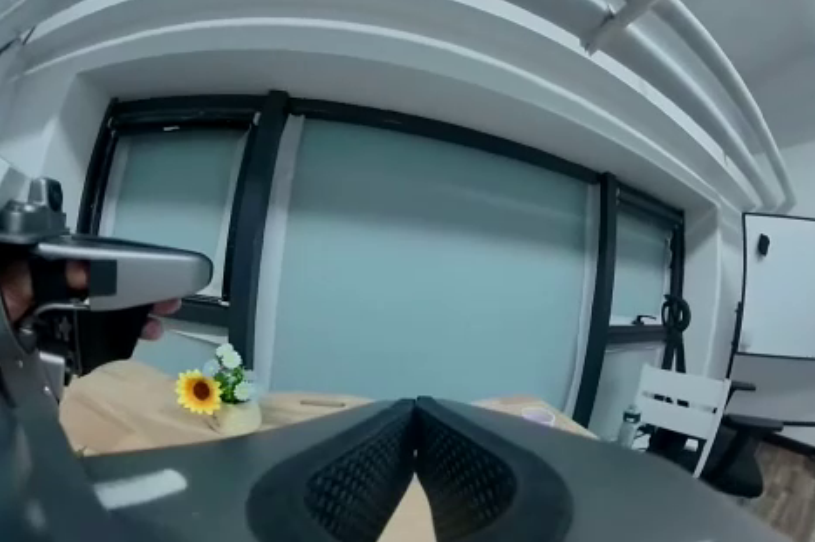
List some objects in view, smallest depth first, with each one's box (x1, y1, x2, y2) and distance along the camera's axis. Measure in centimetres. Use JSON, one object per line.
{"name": "yellow sunflower", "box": [176, 369, 222, 415], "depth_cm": 39.8}
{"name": "cream flower pot", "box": [213, 401, 262, 436], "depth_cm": 42.0}
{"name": "clear plastic bottle", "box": [618, 404, 640, 448], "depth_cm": 75.5}

